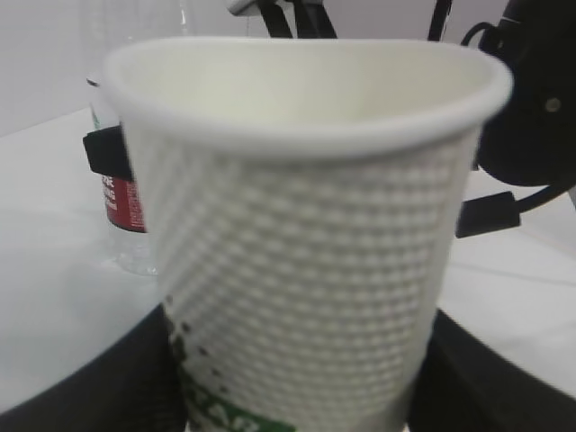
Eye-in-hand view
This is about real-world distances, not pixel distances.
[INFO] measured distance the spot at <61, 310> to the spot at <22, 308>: 0.023 m
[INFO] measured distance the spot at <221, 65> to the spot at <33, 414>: 0.081 m
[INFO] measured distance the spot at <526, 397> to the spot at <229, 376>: 0.048 m
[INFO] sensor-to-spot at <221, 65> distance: 0.109 m
